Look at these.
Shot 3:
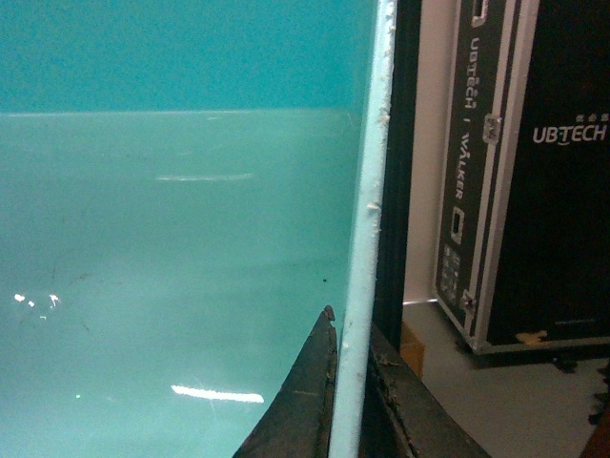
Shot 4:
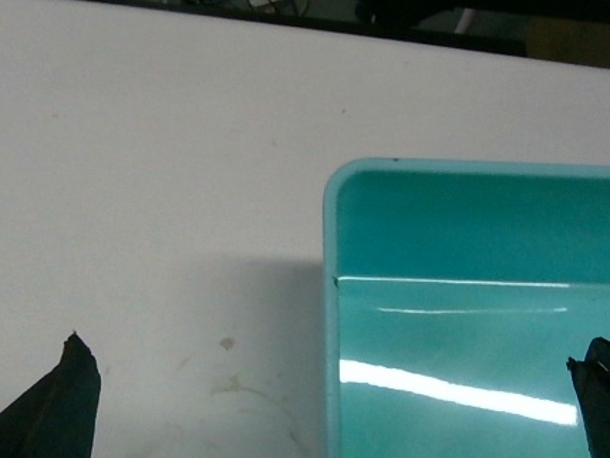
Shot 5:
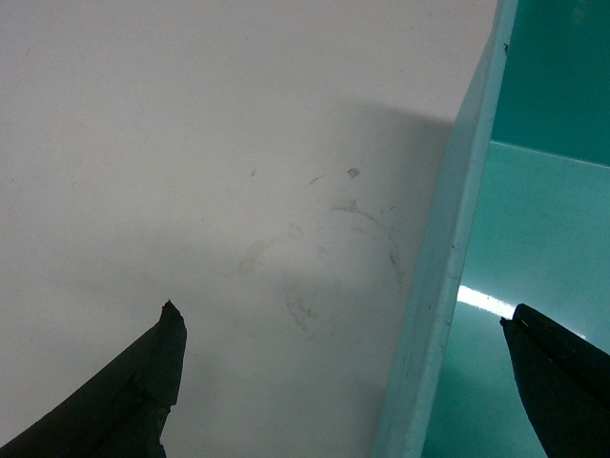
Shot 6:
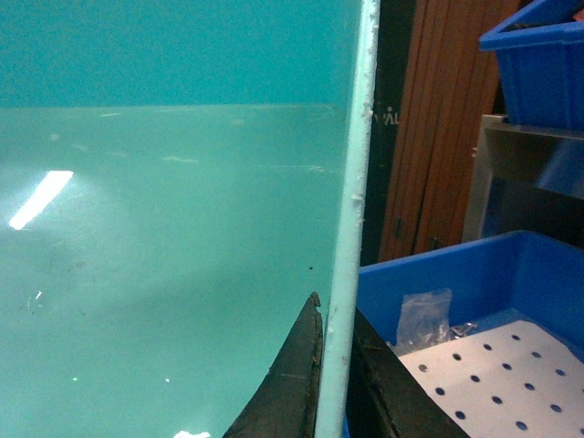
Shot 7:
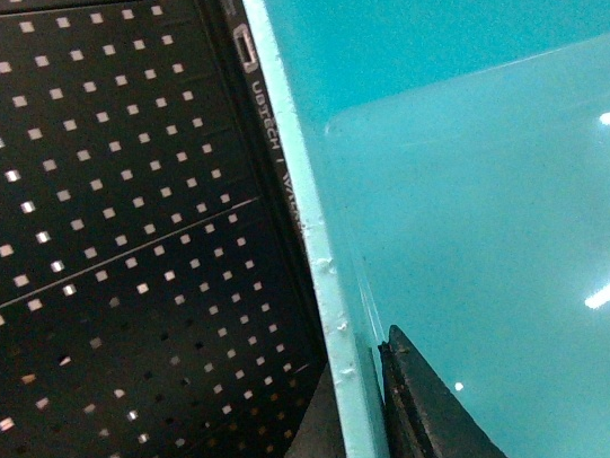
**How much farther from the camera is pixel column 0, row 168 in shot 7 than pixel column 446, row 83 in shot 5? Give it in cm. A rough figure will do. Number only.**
26

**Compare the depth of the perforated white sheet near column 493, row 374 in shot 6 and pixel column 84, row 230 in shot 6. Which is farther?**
perforated white sheet near column 493, row 374 in shot 6

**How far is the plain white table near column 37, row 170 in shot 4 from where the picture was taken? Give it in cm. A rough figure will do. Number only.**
27

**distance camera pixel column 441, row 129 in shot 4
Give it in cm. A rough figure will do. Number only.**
29

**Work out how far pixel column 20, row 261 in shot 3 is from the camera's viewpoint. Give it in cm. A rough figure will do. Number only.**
18

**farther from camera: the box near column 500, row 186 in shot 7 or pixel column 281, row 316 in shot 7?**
pixel column 281, row 316 in shot 7

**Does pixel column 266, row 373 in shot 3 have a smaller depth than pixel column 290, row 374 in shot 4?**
yes

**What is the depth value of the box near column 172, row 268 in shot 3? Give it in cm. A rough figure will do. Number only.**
17

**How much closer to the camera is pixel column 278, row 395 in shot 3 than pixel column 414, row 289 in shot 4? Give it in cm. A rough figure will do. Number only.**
18

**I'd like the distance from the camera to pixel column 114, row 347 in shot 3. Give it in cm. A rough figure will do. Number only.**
17

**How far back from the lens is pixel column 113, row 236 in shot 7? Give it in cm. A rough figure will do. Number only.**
54

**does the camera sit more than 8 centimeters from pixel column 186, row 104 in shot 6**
yes

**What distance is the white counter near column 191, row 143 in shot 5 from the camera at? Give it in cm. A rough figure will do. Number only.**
20

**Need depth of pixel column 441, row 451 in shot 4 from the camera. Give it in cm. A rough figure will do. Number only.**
23

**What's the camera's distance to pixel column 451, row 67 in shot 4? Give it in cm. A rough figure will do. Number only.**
32

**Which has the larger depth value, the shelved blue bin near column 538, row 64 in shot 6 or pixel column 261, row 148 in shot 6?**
shelved blue bin near column 538, row 64 in shot 6

